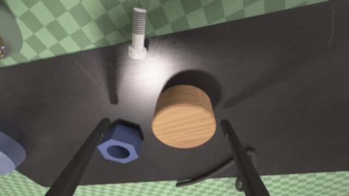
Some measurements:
In this photo, of the nut at (122, 139) and the bolt at (138, 35), the one closer to the camera is the bolt.
From the look of it, the cylinder at (183, 117) is 11.2 cm from the camera.
The estimated depth of the spot at (264, 35) from the camera is 10.2 cm.
The spot at (324, 67) is at a depth of 11.4 cm.
From the lens, the spot at (273, 160) is about 19.1 cm away.
